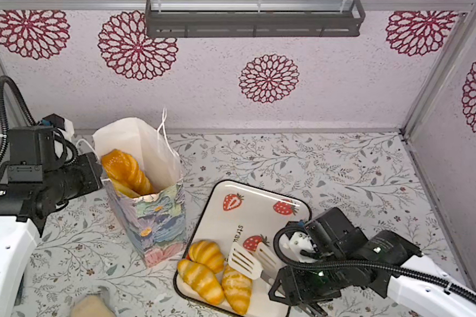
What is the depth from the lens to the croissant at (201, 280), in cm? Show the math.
Opposite edges: (180, 259), (222, 300)
Physical span ~ 13.0 cm
Span in the image = sqrt((222 - 180)**2 + (300 - 259)**2) = 59 px
Focal length ~ 400 px
Distance = focal length * physical span / span in the image = 400 * 13.0 / 59 = 88.1 cm
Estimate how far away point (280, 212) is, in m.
1.055
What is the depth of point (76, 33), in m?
1.028
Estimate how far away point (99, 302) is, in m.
0.865
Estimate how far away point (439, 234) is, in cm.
101.9
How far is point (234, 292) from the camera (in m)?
0.880
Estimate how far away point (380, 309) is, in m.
0.896
